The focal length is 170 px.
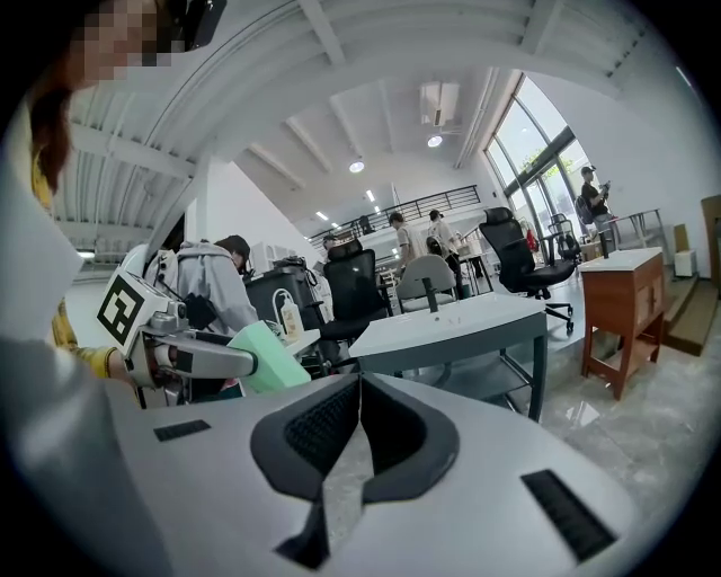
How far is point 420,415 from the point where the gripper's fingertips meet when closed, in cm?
5.8

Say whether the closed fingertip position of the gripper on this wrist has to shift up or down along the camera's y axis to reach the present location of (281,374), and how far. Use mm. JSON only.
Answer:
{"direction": "down", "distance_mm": 34}

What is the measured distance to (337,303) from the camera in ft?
5.121

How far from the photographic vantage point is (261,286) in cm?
133.8

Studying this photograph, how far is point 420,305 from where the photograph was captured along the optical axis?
1.320 m

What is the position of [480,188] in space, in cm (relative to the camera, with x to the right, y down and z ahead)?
(434.5, -366.8, 491.2)

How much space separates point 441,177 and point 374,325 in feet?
23.304

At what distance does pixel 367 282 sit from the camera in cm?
149.8

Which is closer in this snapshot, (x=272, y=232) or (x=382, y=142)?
(x=272, y=232)

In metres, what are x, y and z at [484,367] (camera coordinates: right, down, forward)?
(0.648, 0.409, 0.729)

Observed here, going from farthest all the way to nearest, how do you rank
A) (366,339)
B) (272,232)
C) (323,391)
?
1. (272,232)
2. (366,339)
3. (323,391)

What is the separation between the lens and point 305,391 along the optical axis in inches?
2.95

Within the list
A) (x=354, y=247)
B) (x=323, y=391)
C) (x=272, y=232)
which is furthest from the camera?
(x=272, y=232)

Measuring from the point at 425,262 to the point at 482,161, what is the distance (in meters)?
6.315

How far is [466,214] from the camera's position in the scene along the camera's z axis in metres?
5.093

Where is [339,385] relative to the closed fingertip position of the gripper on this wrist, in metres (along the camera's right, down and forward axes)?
(-0.005, 0.000, -0.021)

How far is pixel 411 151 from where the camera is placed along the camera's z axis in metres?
5.299

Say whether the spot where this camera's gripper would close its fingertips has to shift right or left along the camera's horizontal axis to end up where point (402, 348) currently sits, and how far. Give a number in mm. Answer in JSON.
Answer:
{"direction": "right", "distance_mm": 142}

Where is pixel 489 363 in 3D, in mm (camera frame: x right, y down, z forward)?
(693, 398, 749)

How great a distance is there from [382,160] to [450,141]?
2.752 metres

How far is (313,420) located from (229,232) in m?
2.925

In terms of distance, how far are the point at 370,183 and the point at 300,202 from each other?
2.838 meters

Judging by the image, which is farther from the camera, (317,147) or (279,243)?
(317,147)

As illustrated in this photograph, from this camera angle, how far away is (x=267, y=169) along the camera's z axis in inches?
187.52

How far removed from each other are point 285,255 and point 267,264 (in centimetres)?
66.4

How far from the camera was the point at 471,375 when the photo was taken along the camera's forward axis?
2.322 ft
